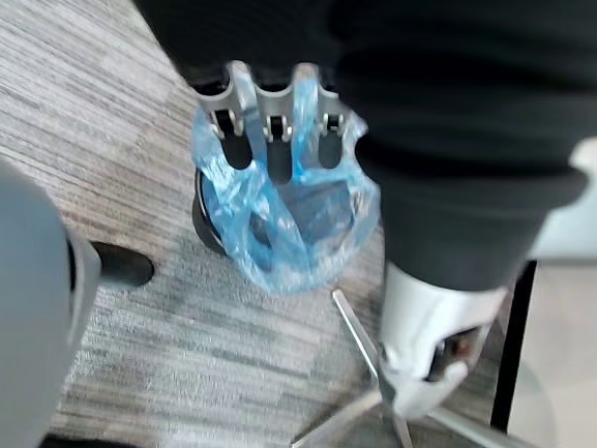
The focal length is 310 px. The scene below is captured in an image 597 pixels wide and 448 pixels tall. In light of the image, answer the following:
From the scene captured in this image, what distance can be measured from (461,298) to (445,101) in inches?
1.40

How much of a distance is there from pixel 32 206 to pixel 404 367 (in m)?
0.157

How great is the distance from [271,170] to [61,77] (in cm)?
54.7

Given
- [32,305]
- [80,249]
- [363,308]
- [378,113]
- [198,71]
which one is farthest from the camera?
[363,308]

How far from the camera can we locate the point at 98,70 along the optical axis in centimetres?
55.1

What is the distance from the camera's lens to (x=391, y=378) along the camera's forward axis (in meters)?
0.079

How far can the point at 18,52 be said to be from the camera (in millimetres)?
507

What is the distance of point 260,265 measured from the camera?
1.159 ft

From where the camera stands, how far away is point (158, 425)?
0.535 m

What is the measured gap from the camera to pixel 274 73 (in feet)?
0.332

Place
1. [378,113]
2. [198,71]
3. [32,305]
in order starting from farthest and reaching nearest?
[32,305], [198,71], [378,113]

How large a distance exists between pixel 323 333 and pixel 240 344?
184 mm

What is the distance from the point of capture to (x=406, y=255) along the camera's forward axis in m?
0.059

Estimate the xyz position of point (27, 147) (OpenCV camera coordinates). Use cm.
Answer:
(-41.0, -11.6, 49.9)

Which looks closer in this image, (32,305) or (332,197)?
(32,305)

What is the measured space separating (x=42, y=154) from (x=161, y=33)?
57.5 centimetres

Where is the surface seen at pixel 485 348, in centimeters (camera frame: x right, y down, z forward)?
(52.9, 34.9, 85.3)

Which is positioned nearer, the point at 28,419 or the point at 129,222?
the point at 28,419

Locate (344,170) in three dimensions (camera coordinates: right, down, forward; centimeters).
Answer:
(6.2, -7.2, 41.8)

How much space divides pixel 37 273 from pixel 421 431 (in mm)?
878

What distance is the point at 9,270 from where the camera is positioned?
0.122 meters

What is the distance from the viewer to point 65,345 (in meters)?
0.159

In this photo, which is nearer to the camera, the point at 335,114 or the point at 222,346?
the point at 335,114
